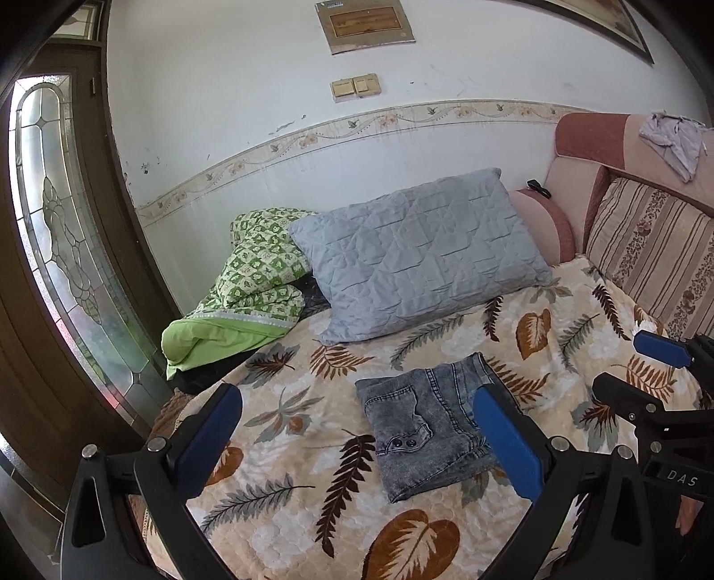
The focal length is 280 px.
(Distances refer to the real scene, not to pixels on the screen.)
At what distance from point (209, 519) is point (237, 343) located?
0.451 m

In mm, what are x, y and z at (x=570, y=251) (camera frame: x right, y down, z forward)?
(763, -199, 741)

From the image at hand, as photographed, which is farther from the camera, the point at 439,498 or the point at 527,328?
the point at 527,328

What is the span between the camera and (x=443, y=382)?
435 mm

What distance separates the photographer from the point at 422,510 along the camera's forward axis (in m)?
0.298

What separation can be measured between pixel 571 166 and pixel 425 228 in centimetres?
77.9

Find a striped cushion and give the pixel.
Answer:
(656,258)

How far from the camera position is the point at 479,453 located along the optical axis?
322 millimetres

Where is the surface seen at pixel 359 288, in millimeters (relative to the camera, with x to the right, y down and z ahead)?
(10, -46, 672)

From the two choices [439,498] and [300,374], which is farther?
[300,374]

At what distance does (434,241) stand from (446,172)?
44.6 centimetres

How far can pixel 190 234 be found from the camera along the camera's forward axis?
102.9 centimetres

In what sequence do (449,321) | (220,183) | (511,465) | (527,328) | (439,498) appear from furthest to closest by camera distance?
(220,183) > (449,321) > (527,328) > (439,498) > (511,465)

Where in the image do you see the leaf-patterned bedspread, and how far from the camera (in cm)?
[285, 486], 36.7 cm

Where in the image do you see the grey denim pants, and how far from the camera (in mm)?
(424, 428), 372 mm

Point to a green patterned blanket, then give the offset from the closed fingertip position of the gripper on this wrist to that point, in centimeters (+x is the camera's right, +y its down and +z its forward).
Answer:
[250,285], offset (-28.7, -9.4, 57.9)

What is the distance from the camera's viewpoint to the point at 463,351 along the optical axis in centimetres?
56.2

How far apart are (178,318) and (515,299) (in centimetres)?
135.8

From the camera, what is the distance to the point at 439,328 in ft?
2.105

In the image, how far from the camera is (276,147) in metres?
0.876

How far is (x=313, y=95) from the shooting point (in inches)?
30.61

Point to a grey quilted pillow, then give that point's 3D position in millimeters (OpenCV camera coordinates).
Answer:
[419, 254], at (161, -134, 674)
